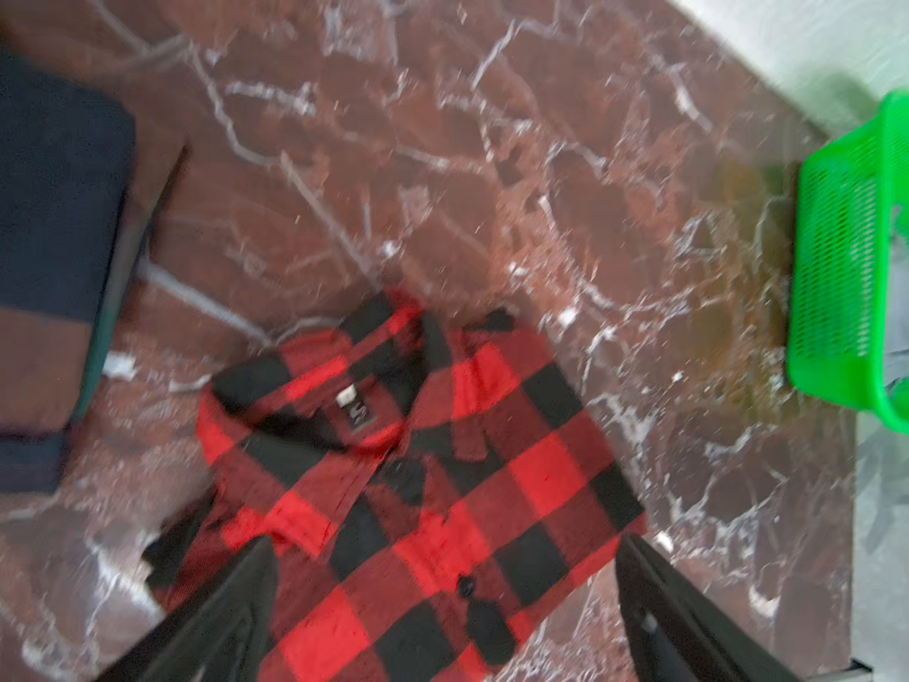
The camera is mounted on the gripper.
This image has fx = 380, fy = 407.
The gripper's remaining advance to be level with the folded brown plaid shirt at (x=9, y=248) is 0.120 m.
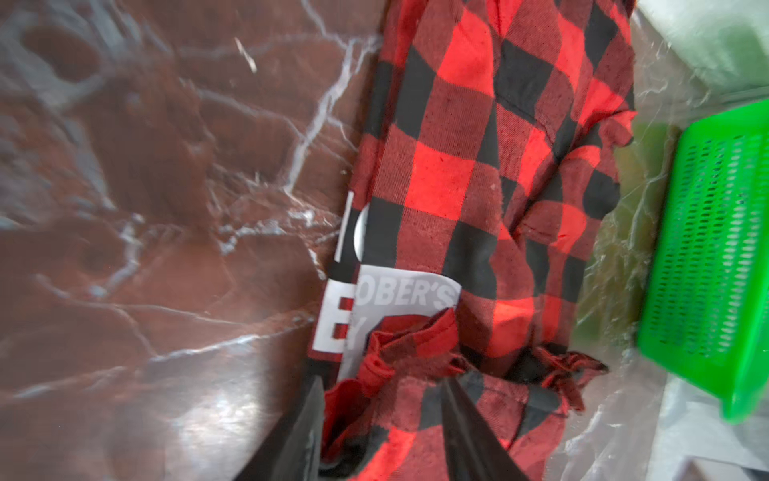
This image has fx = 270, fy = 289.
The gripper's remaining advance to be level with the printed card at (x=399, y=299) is 0.064 m.
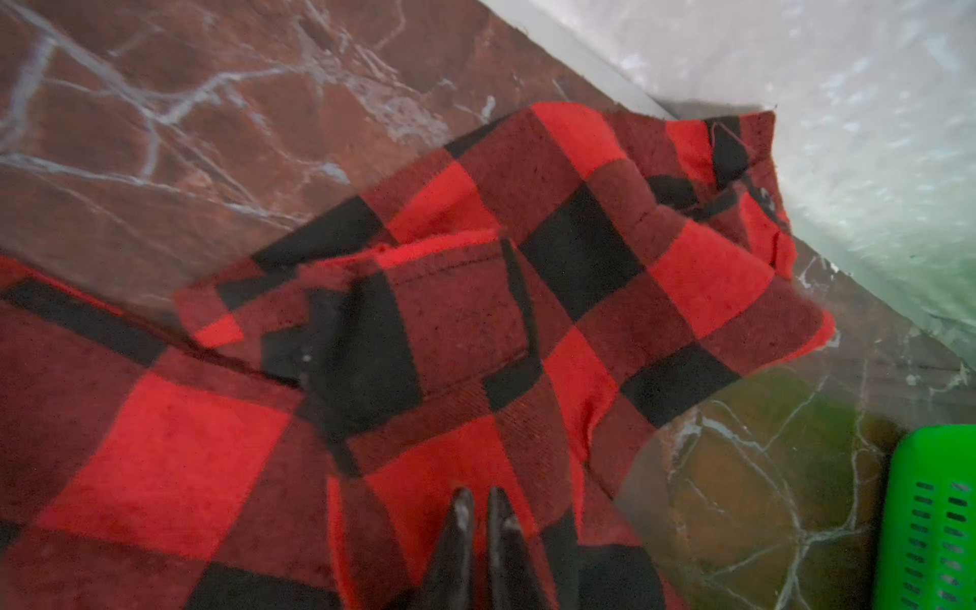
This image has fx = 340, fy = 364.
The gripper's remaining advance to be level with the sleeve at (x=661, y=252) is 0.054 m.
